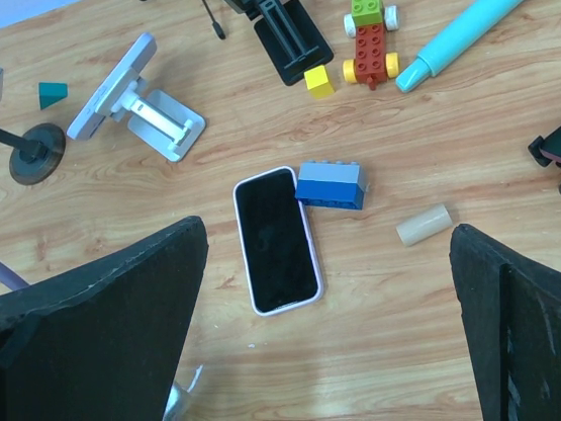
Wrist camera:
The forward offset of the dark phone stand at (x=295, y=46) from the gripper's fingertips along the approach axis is 35.9 cm.
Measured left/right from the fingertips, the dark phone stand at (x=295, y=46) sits 5.1 cm to the left.
